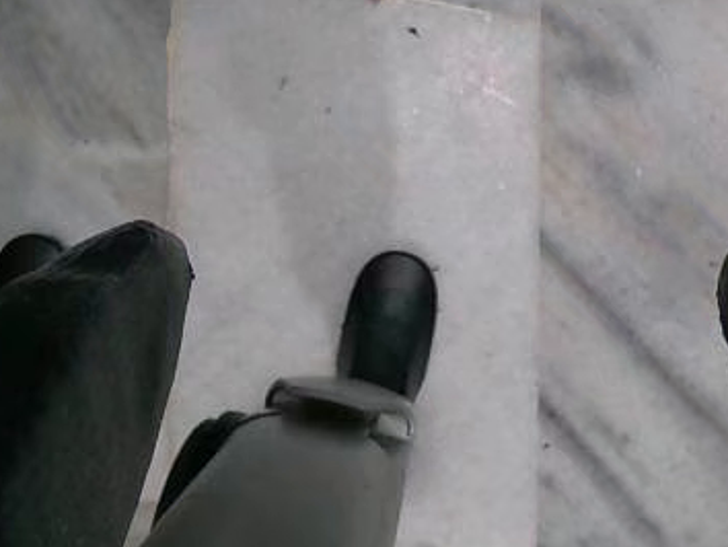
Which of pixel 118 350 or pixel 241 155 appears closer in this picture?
pixel 118 350

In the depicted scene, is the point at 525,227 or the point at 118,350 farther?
the point at 525,227

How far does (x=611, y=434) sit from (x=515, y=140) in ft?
0.80

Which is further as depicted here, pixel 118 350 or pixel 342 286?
pixel 342 286

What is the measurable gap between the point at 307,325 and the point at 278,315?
0.02 metres

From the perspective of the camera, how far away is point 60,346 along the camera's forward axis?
0.07 metres

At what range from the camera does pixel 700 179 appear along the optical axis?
0.65 meters

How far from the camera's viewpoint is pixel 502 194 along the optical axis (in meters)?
0.65

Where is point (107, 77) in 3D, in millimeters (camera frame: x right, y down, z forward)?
(-204, -157, 660)

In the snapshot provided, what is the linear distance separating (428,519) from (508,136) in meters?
0.31

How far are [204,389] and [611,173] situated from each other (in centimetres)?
36.6

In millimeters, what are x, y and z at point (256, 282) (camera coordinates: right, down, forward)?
(-85, 7, 665)

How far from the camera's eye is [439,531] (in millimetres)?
670

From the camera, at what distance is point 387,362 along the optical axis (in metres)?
0.63

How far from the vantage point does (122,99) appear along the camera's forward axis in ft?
2.17

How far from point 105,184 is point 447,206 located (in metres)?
0.27

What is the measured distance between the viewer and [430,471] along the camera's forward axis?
2.187 ft

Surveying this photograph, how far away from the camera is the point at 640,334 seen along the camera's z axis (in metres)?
0.65

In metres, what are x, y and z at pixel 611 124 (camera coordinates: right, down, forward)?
(0.196, -0.118, 0.645)

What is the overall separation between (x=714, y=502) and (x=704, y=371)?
105 mm

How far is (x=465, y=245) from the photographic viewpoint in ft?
2.15
